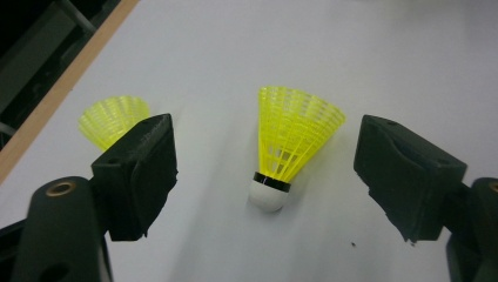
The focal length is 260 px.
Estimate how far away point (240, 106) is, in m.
0.245
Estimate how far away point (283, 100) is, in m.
0.182
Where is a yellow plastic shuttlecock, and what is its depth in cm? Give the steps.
Position in the image: (116, 113)
Opposite edges: (86, 137), (136, 98)
Span in the image = sqrt((136 - 86)**2 + (137 - 98)**2) = 63 px
Actual span ~ 5.5 cm
Distance = focal length * actual span / span in the image = 260 * 5.5 / 63 = 22.7 cm
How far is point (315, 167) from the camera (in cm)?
19.1
